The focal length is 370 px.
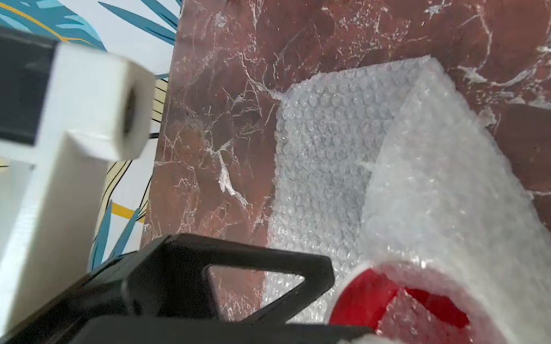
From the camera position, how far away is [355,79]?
0.864 ft

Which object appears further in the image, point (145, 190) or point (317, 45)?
point (145, 190)

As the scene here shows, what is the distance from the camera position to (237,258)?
0.18m

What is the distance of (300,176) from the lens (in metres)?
0.30

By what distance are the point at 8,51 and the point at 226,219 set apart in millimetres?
290

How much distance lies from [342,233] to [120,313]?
161mm

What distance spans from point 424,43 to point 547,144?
9.6 centimetres

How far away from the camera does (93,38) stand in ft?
1.95

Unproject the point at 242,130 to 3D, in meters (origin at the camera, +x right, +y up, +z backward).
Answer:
(-0.031, 0.039, -0.391)

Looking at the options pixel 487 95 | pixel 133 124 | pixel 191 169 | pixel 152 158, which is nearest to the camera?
pixel 133 124

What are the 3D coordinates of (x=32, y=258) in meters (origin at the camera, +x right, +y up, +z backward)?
(-0.072, -0.025, -0.124)

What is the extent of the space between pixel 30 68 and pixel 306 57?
0.746 feet

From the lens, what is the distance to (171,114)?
0.56m

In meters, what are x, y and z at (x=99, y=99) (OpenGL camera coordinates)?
(-0.052, 0.020, -0.123)

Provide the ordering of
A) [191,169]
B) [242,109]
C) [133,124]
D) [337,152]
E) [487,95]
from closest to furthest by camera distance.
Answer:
1. [133,124]
2. [487,95]
3. [337,152]
4. [242,109]
5. [191,169]

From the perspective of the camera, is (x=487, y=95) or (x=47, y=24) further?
(x=47, y=24)

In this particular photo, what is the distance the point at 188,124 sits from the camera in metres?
0.51

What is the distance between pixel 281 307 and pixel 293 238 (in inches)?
4.81

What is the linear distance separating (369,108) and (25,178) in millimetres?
191

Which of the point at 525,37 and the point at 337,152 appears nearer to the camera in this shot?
the point at 525,37

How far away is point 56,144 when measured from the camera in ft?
0.40

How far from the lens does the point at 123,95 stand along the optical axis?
0.416ft

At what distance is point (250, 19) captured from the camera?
1.319 ft
